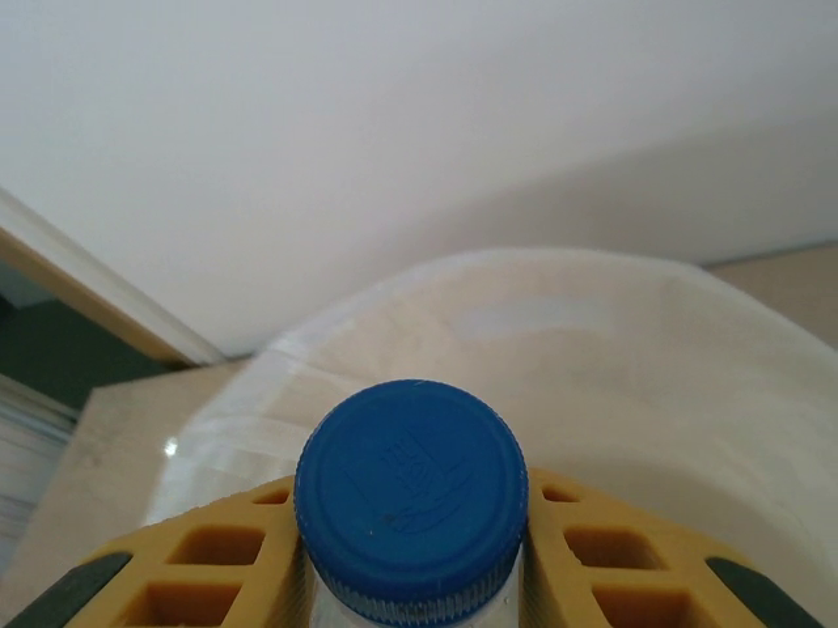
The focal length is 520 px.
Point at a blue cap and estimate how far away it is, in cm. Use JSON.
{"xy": [411, 478], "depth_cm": 6.7}
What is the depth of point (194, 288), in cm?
66.3
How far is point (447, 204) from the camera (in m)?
0.505
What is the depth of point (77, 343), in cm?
234.0
